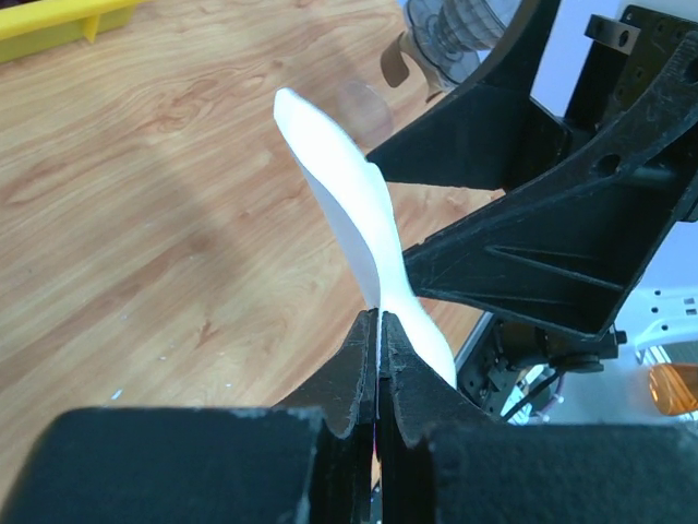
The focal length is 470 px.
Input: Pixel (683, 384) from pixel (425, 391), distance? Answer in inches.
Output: Roughly 33.7 inches
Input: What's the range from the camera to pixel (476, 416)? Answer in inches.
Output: Roughly 2.9 inches
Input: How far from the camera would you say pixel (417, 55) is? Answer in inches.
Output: Roughly 17.2 inches
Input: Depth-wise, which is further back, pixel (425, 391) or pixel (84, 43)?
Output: Pixel (84, 43)
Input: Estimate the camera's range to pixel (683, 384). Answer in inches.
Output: Roughly 28.7 inches
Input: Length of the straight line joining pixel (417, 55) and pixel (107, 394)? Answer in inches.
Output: Roughly 14.9 inches
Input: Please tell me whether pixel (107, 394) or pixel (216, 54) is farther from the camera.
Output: Pixel (216, 54)
